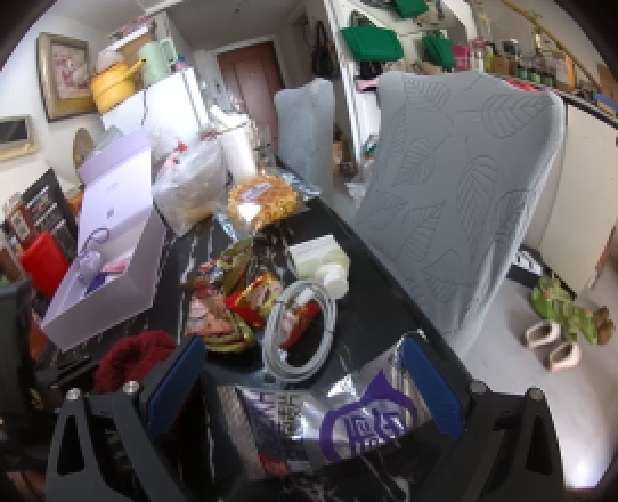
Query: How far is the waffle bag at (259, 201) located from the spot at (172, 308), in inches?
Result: 6.5 inches
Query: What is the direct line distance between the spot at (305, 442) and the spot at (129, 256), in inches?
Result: 16.8 inches
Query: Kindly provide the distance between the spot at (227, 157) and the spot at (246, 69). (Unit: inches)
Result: 150.4 inches
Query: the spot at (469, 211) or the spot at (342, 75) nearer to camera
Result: the spot at (469, 211)
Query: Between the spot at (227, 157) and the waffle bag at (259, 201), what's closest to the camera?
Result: the waffle bag at (259, 201)
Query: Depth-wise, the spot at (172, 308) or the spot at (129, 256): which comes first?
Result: the spot at (172, 308)
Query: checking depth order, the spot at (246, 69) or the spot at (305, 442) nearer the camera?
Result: the spot at (305, 442)
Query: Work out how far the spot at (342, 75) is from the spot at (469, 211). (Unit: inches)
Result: 70.1 inches
